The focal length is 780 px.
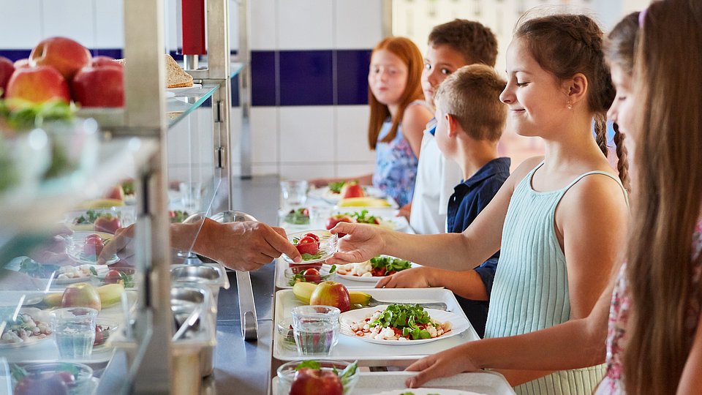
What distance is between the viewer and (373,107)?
12.3 feet

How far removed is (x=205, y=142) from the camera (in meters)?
1.50

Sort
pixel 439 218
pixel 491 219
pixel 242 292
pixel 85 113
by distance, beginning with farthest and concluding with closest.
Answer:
pixel 439 218
pixel 491 219
pixel 242 292
pixel 85 113

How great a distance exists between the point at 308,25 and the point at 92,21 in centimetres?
108

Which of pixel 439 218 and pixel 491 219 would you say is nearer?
pixel 491 219

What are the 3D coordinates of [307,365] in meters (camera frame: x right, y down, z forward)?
(-0.07, 0.27, 1.23)

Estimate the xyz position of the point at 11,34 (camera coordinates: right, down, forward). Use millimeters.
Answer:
(-1611, -772, 3678)

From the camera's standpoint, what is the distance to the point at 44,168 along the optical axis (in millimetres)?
538

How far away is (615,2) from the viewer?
550 centimetres

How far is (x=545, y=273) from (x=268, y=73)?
2.79 metres

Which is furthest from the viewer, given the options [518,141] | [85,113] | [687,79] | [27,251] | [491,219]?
[518,141]

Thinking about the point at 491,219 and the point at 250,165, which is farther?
the point at 250,165

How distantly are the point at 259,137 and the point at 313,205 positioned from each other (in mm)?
951

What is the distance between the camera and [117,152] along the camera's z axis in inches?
25.4

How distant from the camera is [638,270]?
1.13 m

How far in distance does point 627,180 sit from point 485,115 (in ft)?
2.27

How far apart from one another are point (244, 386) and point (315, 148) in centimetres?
294

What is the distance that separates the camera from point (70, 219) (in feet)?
2.38

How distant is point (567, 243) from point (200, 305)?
0.87m

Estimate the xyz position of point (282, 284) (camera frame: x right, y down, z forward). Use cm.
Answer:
(-18, 23, 201)

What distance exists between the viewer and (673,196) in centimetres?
108

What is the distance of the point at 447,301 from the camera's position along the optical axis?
6.16ft

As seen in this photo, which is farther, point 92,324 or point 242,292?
point 242,292
